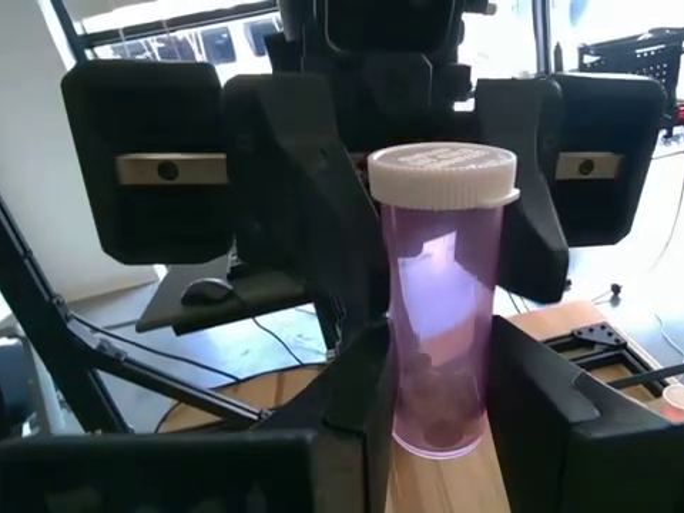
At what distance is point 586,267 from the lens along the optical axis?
2.473 m

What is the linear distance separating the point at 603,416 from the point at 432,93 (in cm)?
11.2

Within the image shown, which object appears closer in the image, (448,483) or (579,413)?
(579,413)

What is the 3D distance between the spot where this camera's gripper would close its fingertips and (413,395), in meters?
0.018

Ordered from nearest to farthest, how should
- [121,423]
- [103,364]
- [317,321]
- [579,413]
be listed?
[579,413] → [103,364] → [121,423] → [317,321]

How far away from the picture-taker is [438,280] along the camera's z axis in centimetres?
8.4

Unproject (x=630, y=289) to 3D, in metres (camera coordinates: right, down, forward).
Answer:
(1.463, 0.170, 2.182)

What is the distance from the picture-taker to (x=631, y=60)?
2230 millimetres

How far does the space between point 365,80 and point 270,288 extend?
879 millimetres

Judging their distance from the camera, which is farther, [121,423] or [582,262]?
[582,262]

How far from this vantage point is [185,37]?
3267 millimetres

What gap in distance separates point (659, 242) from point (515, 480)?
305.2cm

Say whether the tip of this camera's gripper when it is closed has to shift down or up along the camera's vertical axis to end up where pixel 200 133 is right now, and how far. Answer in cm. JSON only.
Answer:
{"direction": "up", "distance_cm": 5.6}

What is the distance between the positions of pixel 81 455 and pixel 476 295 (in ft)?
0.218

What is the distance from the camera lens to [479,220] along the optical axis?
7.9cm

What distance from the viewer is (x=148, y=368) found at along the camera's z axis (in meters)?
0.611

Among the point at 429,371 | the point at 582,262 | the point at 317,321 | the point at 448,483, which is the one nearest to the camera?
the point at 429,371

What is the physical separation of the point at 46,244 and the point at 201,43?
5.698 feet

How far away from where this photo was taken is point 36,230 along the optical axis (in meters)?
3.324

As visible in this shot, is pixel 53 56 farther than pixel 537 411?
Yes

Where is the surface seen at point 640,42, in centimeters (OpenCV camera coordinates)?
(153.2, -110.6, 219.3)

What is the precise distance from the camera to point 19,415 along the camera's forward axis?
1479 mm

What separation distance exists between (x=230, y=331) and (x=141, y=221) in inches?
35.08

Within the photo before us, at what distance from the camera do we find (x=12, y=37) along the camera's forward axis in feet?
9.527

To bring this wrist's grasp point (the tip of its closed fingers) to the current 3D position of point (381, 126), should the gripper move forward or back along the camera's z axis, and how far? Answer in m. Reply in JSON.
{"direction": "forward", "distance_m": 0.042}

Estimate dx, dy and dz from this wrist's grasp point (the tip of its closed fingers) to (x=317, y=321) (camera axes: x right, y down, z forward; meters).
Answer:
(-0.071, 0.115, 0.854)

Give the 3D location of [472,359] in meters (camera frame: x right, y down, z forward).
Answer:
(0.026, 0.021, 0.090)
